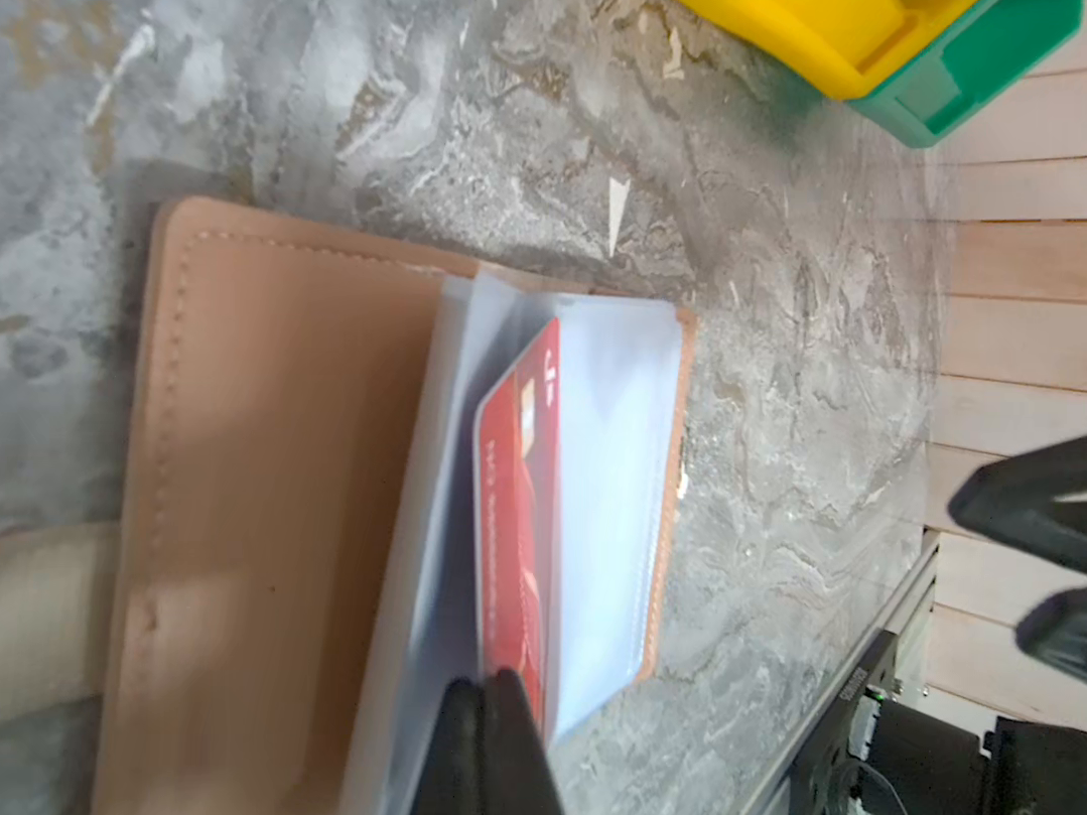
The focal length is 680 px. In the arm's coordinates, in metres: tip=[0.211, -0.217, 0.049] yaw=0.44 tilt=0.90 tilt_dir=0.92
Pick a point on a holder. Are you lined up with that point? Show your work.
Holder: pixel (256, 486)
Going straight down, the gripper lands at: (345, 624)
Error right in the picture ≈ -0.016 m
Error up in the picture ≈ 0.026 m
Picture right, in the arm's axes = (cos(yaw), sin(yaw)) = (cos(0.44), sin(0.44)) = (0.905, 0.426)
Picture up, in the arm's axes = (-sin(yaw), cos(yaw)) = (-0.426, 0.905)
Move = error right × picture right + error up × picture up = -0.016 × (0.905, 0.426) + 0.026 × (-0.426, 0.905) = (-0.026, 0.017) m
Target = tip + move = (0.211, -0.217) + (-0.026, 0.017) = (0.185, -0.200) m
Length of the move = √((-0.026)² + 0.017²) = 0.031 m
Lined up (within 0.02 m)? 0.031 ≥ 0.02, so no
